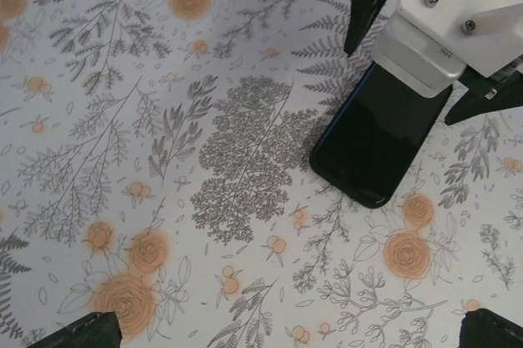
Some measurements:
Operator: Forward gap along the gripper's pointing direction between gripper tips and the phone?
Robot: Approximately 22.8 cm.
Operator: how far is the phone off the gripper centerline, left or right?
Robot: Right by 7.0 cm.
